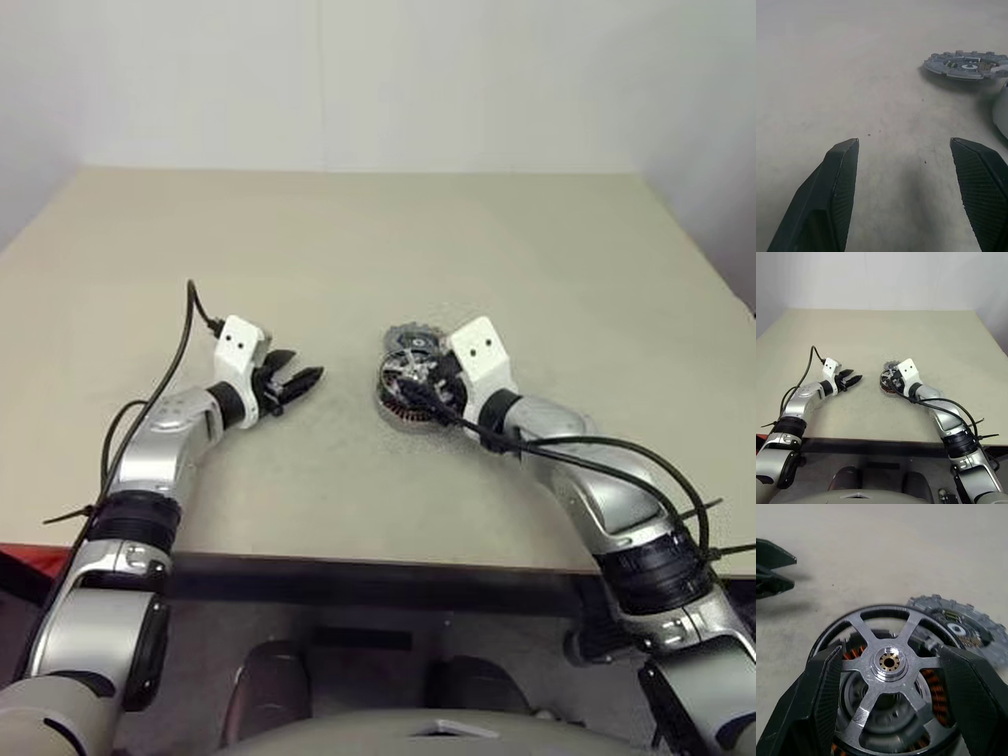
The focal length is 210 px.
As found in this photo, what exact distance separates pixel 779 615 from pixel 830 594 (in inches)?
2.09

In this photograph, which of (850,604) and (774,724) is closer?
(774,724)

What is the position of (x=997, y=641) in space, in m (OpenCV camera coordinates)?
(0.088, 0.009, 0.163)

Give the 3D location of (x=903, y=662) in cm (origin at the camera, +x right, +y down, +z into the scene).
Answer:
(1.0, 1.6, 9.9)

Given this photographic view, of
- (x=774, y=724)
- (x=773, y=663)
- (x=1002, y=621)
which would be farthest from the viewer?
(x=1002, y=621)

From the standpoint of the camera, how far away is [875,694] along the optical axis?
0.093 metres

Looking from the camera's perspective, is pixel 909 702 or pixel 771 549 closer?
pixel 909 702

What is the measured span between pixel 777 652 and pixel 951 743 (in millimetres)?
134

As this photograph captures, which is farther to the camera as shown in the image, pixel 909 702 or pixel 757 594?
pixel 757 594

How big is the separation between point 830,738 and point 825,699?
0.61 inches

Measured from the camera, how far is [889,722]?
98 millimetres

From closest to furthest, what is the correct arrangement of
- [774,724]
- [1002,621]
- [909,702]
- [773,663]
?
[774,724]
[909,702]
[773,663]
[1002,621]

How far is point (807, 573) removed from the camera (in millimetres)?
227

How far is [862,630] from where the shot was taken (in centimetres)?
10.7

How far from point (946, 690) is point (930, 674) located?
1.0cm

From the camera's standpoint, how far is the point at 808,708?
5.9 cm

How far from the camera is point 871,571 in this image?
0.786 feet

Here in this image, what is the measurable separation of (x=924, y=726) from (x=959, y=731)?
0.014 m

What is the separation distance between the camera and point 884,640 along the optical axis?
0.342 ft

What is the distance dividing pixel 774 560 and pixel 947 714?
0.205m

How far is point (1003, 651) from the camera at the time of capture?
0.511ft

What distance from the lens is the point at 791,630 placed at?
0.172 metres

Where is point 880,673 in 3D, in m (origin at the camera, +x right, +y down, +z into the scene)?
(-0.001, 0.020, 0.096)
